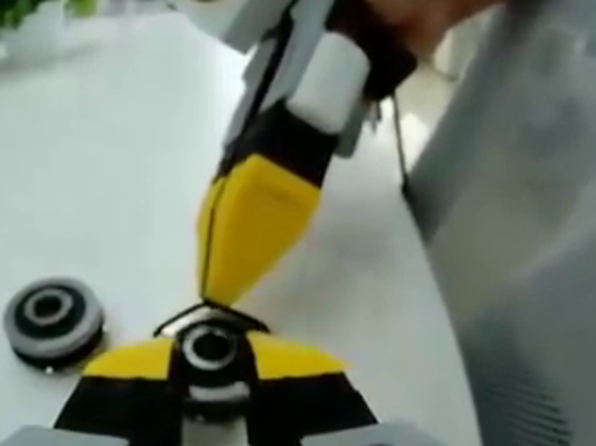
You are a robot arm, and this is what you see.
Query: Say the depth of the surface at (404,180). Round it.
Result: about 0.28 metres
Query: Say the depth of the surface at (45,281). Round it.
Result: about 0.14 metres
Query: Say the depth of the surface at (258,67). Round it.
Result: about 0.17 metres
